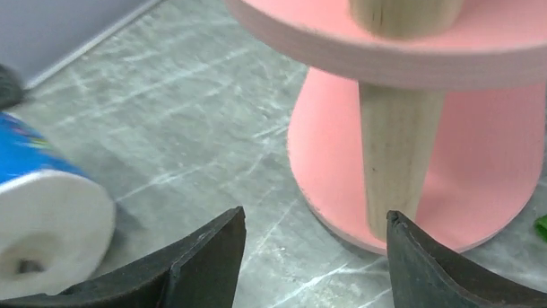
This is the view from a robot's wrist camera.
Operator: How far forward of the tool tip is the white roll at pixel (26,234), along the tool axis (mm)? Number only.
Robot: 33
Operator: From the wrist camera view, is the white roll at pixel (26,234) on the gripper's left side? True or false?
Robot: true
